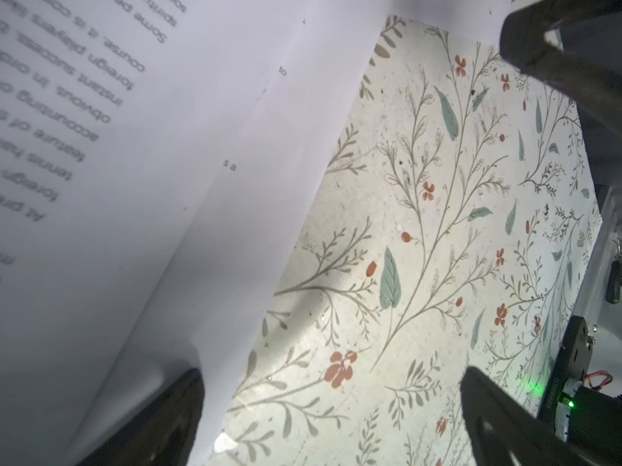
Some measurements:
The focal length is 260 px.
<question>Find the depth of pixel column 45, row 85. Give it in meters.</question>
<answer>0.080 m</answer>
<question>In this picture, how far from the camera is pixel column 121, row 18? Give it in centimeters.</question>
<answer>8.7 cm</answer>
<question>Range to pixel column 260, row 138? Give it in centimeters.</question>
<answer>10.9 cm</answer>
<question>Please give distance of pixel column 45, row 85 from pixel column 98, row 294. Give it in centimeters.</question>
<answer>5.8 cm</answer>
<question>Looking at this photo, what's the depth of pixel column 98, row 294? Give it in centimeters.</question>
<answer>8.7 cm</answer>
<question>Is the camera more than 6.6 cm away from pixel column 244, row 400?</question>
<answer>yes</answer>
